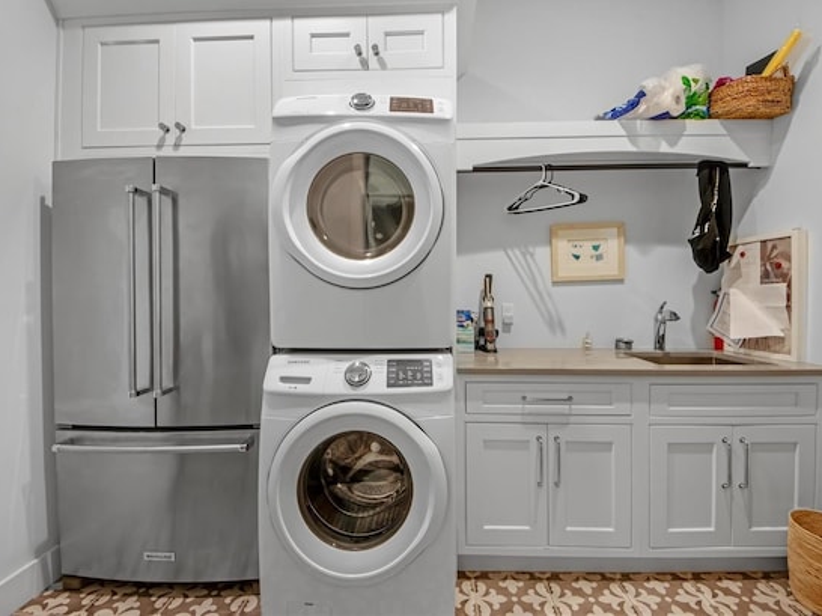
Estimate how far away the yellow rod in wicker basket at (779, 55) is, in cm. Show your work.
Opposite edges: (801, 31), (764, 76)
Real size ≈ 26.8 cm
Size in pixels = √((801 - 764)² + (76 - 31)²) = 58 px
Focal length ≈ 450 px
Distance from the camera = focal length · real size / size in pixels = 450 · 26.8 / 58 = 207.9 cm
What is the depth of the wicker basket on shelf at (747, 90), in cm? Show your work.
Opposite edges: (709, 106), (794, 90)
Real size ≈ 40.1 cm
Size in pixels = √((794 - 709)² + (106 - 90)²) = 86 px
Distance from the camera = focal length · real size / size in pixels = 450 · 40.1 / 86 = 209.8 cm
